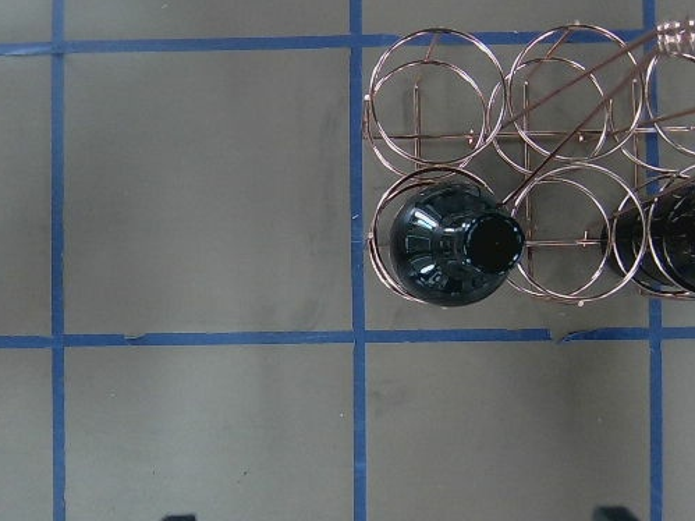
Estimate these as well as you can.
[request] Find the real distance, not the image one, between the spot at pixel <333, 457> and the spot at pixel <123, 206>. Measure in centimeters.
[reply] 26.6 cm
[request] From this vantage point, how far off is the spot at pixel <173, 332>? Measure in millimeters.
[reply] 522 mm
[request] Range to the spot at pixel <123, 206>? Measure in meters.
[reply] 0.525 m
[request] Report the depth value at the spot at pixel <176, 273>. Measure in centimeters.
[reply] 52.3 cm
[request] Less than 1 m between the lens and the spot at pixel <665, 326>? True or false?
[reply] True
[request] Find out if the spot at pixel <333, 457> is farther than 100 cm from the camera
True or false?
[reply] False
